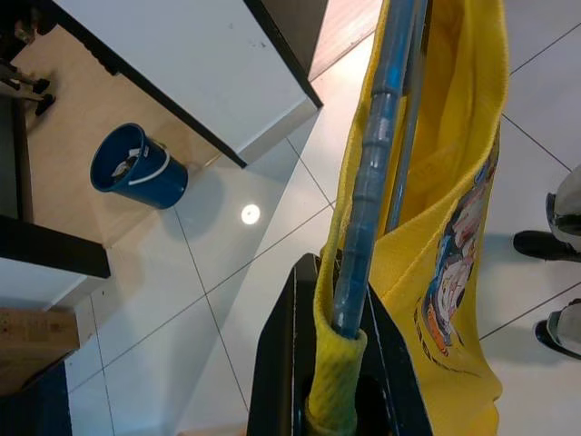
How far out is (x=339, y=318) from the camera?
6.5 cm

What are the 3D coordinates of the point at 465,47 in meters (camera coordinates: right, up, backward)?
(0.060, 0.059, -0.129)

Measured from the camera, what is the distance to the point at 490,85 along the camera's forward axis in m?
0.127

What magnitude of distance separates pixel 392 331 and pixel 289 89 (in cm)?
127.5

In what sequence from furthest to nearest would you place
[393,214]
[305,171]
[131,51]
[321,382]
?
[305,171], [131,51], [393,214], [321,382]

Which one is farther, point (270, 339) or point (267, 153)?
point (267, 153)

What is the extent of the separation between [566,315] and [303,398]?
0.634 meters

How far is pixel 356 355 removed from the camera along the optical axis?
0.063 metres

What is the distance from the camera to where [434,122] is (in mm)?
140

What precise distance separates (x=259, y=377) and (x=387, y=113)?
5.3 centimetres

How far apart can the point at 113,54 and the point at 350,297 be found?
1.082 metres

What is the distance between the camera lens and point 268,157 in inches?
53.92

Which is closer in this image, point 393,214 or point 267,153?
point 393,214

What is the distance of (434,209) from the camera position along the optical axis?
0.389 ft

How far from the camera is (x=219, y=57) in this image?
1.068 metres

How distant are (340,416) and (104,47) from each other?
3.572 ft

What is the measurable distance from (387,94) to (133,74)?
1088 millimetres

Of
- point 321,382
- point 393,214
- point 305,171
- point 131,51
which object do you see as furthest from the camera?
point 305,171

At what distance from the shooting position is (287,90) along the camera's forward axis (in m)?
1.262

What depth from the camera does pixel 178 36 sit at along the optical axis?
0.979 m

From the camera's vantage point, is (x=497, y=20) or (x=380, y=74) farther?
(x=497, y=20)

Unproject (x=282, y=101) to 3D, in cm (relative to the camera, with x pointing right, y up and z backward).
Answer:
(-4.0, 40.2, -128.1)

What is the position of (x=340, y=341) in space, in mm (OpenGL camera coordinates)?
(8, -21, -63)
